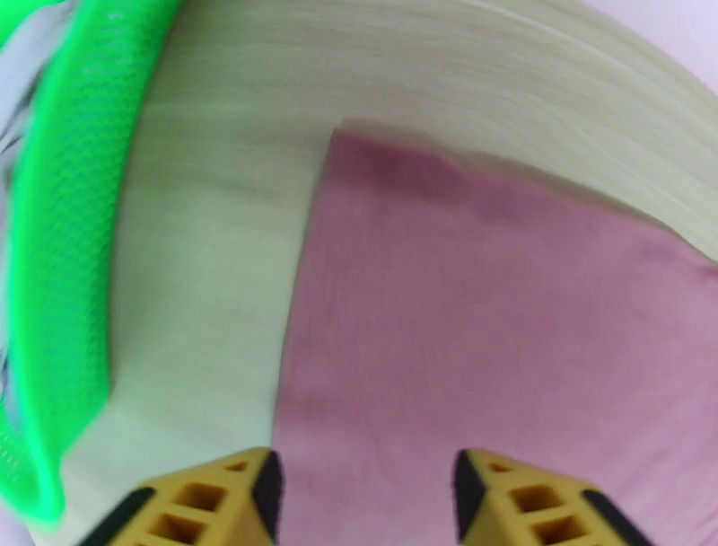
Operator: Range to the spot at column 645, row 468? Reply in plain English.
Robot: Along the camera's viewing axis, the spot at column 645, row 468 is 17.7 centimeters out.
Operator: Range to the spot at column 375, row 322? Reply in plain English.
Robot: Along the camera's viewing axis, the spot at column 375, row 322 is 17.5 centimeters out.
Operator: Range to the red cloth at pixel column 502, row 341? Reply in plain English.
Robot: Along the camera's viewing axis, the red cloth at pixel column 502, row 341 is 17.4 centimeters out.
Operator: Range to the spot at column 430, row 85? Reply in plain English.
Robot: Along the camera's viewing axis, the spot at column 430, row 85 is 16.6 centimeters out.
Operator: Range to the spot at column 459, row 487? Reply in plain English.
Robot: Along the camera's viewing axis, the spot at column 459, row 487 is 8.6 centimeters out.
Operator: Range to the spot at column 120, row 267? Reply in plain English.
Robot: Along the camera's viewing axis, the spot at column 120, row 267 is 17.7 centimeters out.
